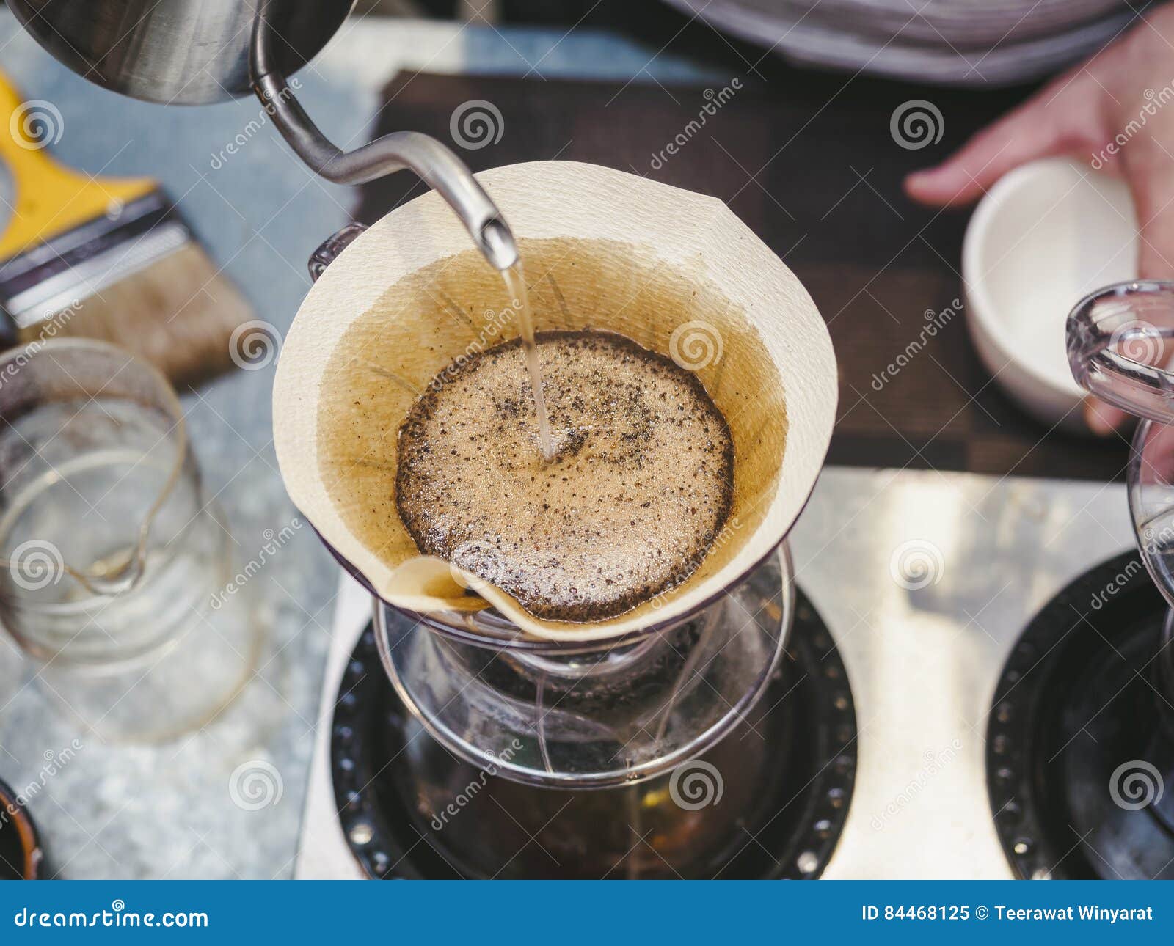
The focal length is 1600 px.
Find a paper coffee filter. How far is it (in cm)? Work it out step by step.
Position in the image: (569, 284)
Opposite edges: (274, 397), (823, 331)
Size in the image = sqrt((823 - 274)**2 + (397 - 331)**2) = 553 px
True size ~ 12.3 cm
Depth = focal length * true size / size in the image = 1600 * 12.3 / 553 = 35.6 cm
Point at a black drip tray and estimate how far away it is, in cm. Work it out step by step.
Position in the image: (604, 823)
Opposite edges: (337, 801), (851, 777)
Size in the image = sqrt((851 - 337)**2 + (801 - 777)**2) = 515 px
True size ~ 13.1 cm
Depth = focal length * true size / size in the image = 1600 * 13.1 / 515 = 40.7 cm
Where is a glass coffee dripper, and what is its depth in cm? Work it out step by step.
Position in the image: (581, 680)
Opposite edges: (379, 642), (750, 703)
Size in the image = sqrt((750 - 379)**2 + (703 - 642)**2) = 376 px
True size ~ 9.1 cm
Depth = focal length * true size / size in the image = 1600 * 9.1 / 376 = 38.7 cm
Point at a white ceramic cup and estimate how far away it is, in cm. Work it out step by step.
Position in the image: (1042, 275)
Opposite edges: (1018, 402), (1065, 160)
Size in the image = sqrt((1065 - 1018)**2 + (402 - 160)**2) = 247 px
True size ~ 7.5 cm
Depth = focal length * true size / size in the image = 1600 * 7.5 / 247 = 48.6 cm
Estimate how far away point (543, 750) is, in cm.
38.0
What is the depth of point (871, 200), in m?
0.54
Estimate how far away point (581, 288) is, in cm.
37.1
